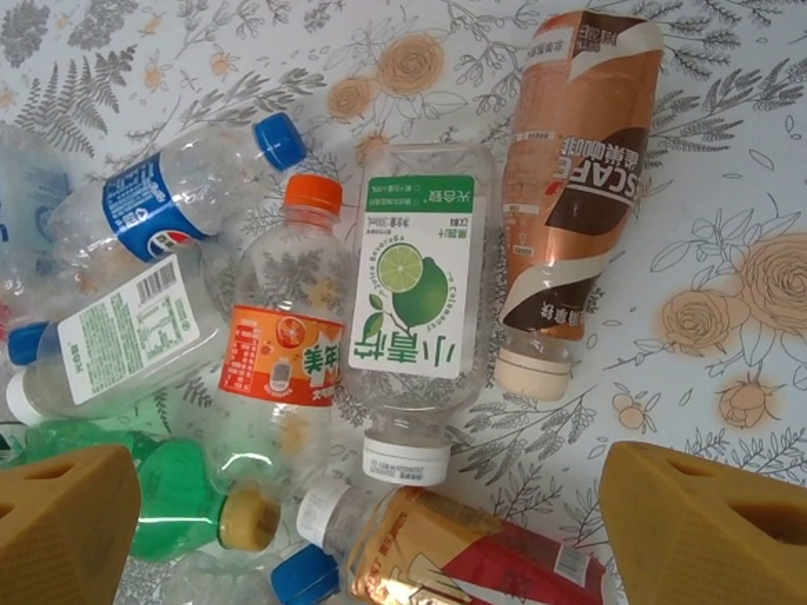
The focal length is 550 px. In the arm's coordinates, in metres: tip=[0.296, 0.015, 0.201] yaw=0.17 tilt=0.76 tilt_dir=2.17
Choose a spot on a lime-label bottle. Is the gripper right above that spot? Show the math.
Lime-label bottle: pixel (413, 301)
Going straight down, the gripper lands at: (511, 421)
Offset right in the picture: about -0.034 m
Offset up in the picture: about 0.055 m
Picture right, in the arm's axes = (cos(yaw), sin(yaw)) = (cos(0.17), sin(0.17)) = (0.986, 0.169)
Picture up, in the arm's axes = (-sin(yaw), cos(yaw)) = (-0.169, 0.986)
Move = offset right * picture right + offset up * picture up = -0.034 * (0.986, 0.169) + 0.055 * (-0.169, 0.986) = (-0.043, 0.048) m
New position = tip + move = (0.296, 0.015) + (-0.043, 0.048) = (0.253, 0.063) m
Distance to move = sqrt((-0.043)^2 + 0.048^2) = 0.064 m
Lined up (within 0.02 m)? 0.064 >= 0.02, so no
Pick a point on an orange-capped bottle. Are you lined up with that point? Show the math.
Orange-capped bottle: pixel (289, 343)
Going straight down, the gripper lands at: (511, 421)
Offset right in the picture: about -0.092 m
Offset up in the picture: about 0.037 m
Picture right, in the arm's axes = (cos(yaw), sin(yaw)) = (cos(0.17), sin(0.17)) = (0.986, 0.169)
Picture up, in the arm's axes = (-sin(yaw), cos(yaw)) = (-0.169, 0.986)
Move = offset right * picture right + offset up * picture up = -0.092 * (0.986, 0.169) + 0.037 * (-0.169, 0.986) = (-0.097, 0.021) m
New position = tip + move = (0.296, 0.015) + (-0.097, 0.021) = (0.199, 0.036) m
Distance to move = sqrt((-0.097)^2 + 0.021^2) = 0.099 m
Lined up (within 0.02 m)? 0.099 >= 0.02, so no
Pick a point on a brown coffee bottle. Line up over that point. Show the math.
Brown coffee bottle: pixel (572, 177)
Going straight down, the gripper lands at: (511, 421)
Offset right in the picture: about 0.037 m
Offset up in the picture: about 0.098 m
Picture right, in the arm's axes = (cos(yaw), sin(yaw)) = (cos(0.17), sin(0.17)) = (0.986, 0.169)
Picture up, in the arm's axes = (-sin(yaw), cos(yaw)) = (-0.169, 0.986)
Move = offset right * picture right + offset up * picture up = 0.037 * (0.986, 0.169) + 0.098 * (-0.169, 0.986) = (0.020, 0.103) m
New position = tip + move = (0.296, 0.015) + (0.020, 0.103) = (0.316, 0.118) m
Distance to move = sqrt(0.020^2 + 0.103^2) = 0.105 m
Already lined up (within 0.02 m)? 0.105 >= 0.02, so no
